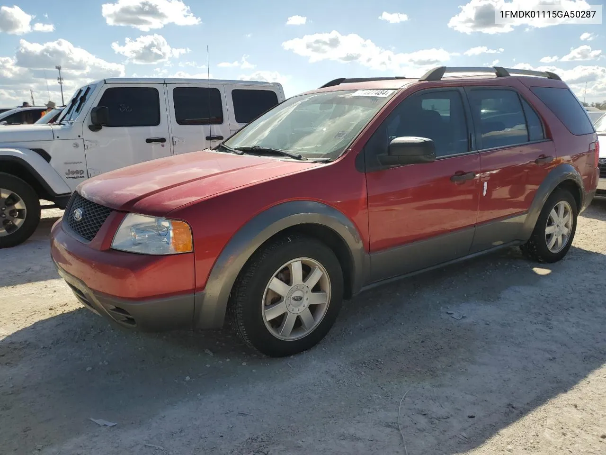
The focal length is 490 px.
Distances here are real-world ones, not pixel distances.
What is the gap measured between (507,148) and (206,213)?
9.12 ft

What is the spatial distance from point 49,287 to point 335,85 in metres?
3.18

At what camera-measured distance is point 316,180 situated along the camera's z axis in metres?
3.08

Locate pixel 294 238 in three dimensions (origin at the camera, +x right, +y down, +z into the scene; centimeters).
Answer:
(-5, 7, 299)

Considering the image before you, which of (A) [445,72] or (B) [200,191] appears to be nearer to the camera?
(B) [200,191]

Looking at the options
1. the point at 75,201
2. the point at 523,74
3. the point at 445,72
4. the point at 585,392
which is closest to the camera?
the point at 585,392

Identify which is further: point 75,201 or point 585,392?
point 75,201

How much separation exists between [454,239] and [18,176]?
542 centimetres

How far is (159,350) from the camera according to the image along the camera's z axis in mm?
3268

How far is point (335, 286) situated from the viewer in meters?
3.22

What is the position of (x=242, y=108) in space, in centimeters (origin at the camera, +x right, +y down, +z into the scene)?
(-92, -181, 744)

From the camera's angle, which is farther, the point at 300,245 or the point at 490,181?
the point at 490,181

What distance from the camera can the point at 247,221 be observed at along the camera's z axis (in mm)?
2799

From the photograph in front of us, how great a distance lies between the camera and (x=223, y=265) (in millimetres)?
2742

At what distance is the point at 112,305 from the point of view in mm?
2703

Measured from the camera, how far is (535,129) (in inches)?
177

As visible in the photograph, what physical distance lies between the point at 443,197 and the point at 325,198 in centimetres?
109

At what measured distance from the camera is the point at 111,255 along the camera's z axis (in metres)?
2.68

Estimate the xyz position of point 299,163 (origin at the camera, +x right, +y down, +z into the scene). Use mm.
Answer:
(-24, -425, 3230)

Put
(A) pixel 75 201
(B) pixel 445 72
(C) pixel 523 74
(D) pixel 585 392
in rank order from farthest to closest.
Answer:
(C) pixel 523 74, (B) pixel 445 72, (A) pixel 75 201, (D) pixel 585 392

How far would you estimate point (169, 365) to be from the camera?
308 centimetres

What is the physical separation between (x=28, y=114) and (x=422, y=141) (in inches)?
501

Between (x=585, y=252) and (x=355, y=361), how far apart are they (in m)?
3.66
